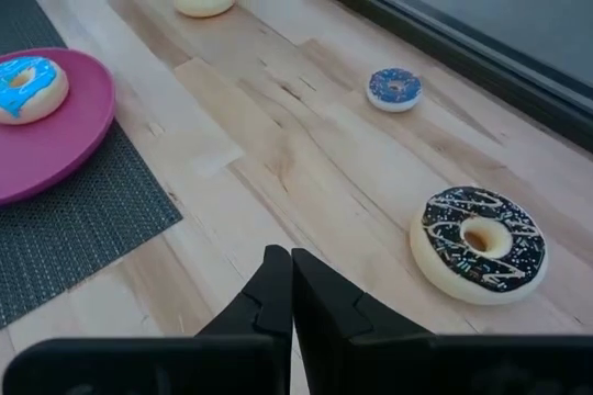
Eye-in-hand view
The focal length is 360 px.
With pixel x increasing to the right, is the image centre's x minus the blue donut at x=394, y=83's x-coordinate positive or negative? Negative.
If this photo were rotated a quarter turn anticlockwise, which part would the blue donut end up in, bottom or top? Top.
